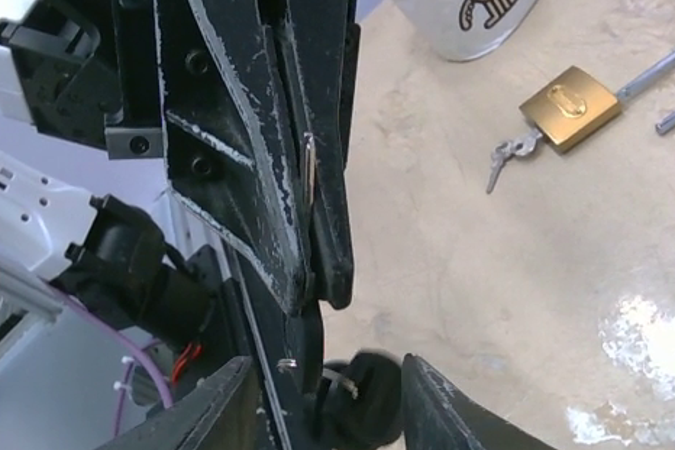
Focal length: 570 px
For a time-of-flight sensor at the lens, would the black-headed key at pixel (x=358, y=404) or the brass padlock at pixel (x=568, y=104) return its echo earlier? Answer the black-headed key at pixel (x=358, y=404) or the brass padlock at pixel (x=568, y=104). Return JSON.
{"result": "the black-headed key"}
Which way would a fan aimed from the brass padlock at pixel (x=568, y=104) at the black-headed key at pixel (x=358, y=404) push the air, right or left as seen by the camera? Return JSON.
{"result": "left"}
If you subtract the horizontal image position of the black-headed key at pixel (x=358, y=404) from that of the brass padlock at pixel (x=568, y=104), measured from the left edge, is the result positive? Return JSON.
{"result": "yes"}
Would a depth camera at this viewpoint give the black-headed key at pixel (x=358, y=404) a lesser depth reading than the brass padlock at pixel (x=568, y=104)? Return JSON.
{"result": "yes"}
